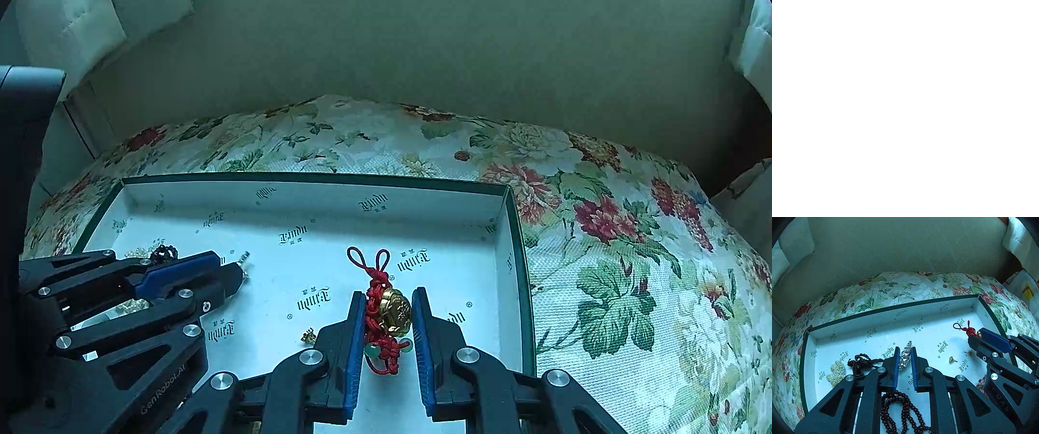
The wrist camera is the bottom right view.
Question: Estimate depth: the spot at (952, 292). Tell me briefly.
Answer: 9.1 in.

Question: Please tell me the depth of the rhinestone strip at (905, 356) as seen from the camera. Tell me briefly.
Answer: It's about 5.0 in away.

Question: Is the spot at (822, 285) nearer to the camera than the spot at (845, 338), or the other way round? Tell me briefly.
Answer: The spot at (845, 338) sits closer.

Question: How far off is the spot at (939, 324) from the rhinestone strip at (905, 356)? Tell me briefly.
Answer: Around 3.0 in.

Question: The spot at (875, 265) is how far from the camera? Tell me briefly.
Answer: I'd estimate 11.3 in.

